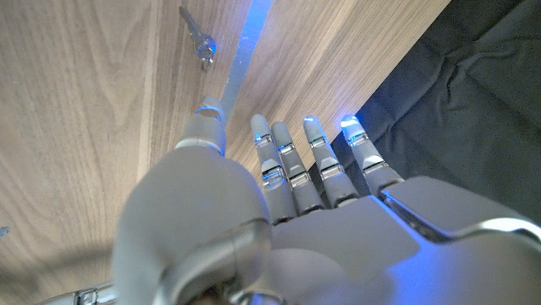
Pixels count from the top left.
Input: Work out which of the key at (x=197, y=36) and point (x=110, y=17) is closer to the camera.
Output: Point (x=110, y=17).
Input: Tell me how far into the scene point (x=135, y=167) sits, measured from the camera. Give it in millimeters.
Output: 241mm.
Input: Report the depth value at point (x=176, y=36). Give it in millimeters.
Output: 166mm.
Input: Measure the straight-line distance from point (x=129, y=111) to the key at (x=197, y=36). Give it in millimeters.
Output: 95mm.
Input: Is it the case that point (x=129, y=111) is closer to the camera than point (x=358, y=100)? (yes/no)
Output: Yes.
